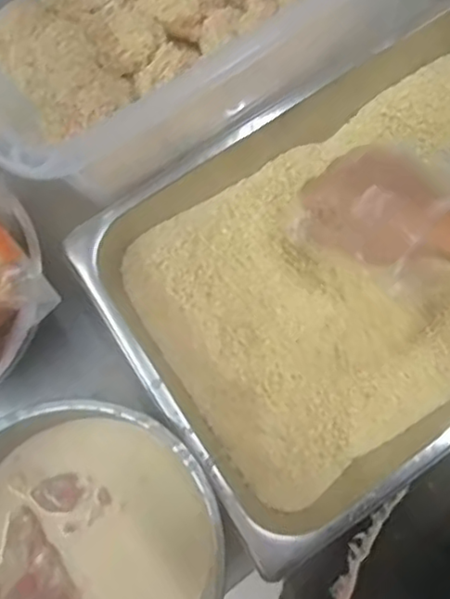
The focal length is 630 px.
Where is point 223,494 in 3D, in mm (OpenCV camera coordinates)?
(1, 147, 515)

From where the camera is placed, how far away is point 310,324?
1.920ft

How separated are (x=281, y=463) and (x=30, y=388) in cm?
24.8

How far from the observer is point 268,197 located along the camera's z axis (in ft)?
2.048

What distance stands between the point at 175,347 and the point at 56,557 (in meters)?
0.192

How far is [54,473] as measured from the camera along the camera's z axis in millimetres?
574

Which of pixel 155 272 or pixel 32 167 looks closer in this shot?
pixel 32 167

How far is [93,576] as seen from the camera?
1.856ft

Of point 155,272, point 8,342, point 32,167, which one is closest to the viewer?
point 32,167

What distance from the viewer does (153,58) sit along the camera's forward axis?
59.1 centimetres

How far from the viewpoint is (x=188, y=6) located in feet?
1.994

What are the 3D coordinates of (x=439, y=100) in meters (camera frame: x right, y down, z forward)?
(0.229, -0.213, 0.628)

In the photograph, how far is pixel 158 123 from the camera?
57.5 cm

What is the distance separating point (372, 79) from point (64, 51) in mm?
313

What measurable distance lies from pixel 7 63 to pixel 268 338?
1.205 ft

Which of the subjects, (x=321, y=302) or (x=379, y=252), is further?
(x=321, y=302)

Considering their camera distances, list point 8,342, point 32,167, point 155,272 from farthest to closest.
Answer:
point 155,272
point 8,342
point 32,167

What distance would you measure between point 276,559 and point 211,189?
0.327m

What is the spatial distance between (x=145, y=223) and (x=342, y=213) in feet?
0.676

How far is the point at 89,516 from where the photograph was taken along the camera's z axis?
57.1 cm

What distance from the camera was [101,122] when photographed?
57.0 cm

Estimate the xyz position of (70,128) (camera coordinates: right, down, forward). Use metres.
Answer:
(-0.139, -0.157, 0.569)

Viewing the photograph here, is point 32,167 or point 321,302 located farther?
point 321,302
